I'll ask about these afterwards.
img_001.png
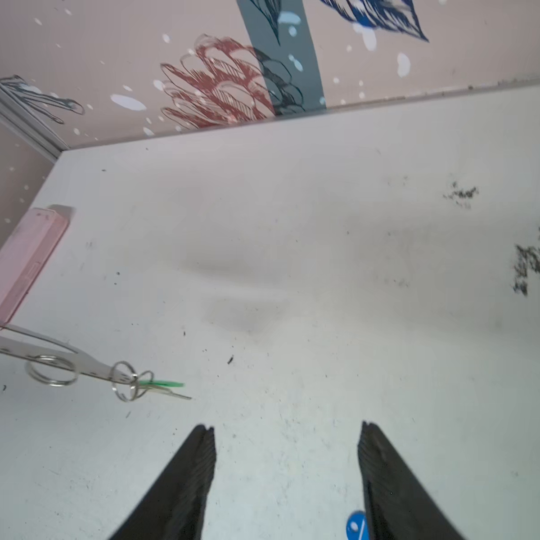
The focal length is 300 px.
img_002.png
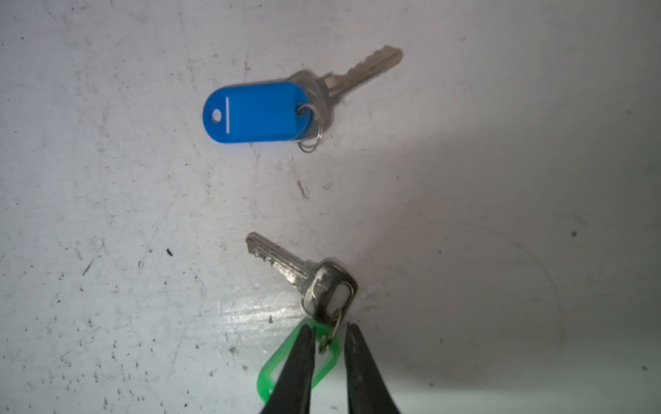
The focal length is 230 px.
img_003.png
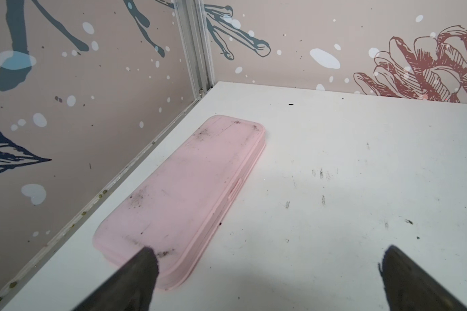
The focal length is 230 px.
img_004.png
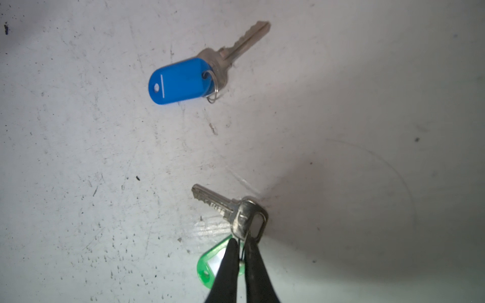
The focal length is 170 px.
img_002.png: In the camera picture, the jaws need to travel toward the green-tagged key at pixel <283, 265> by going up.
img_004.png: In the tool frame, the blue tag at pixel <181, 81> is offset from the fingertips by 38 millimeters left, 76 millimeters up and 50 millimeters forward.
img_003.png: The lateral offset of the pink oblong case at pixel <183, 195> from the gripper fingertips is 82 millimeters left.
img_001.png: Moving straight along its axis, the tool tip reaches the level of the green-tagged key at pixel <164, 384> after 192 millimeters.
